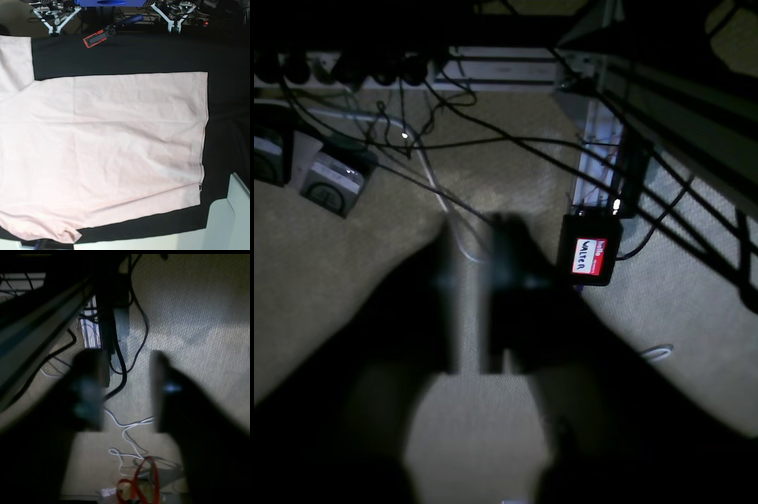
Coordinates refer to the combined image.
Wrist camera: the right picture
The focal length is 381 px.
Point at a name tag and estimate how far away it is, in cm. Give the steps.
Pixel: (589, 253)
Edges: (586, 275), (591, 238)
Size in the image = √((591 - 586)² + (275 - 238)²) = 37 px
Actual size ≈ 7.0 cm
Distance = focal length × actual size / size in the image = 381 × 7.0 / 37 = 72.1 cm
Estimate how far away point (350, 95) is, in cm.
65.8
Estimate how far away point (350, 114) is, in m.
0.676
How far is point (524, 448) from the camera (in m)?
1.159
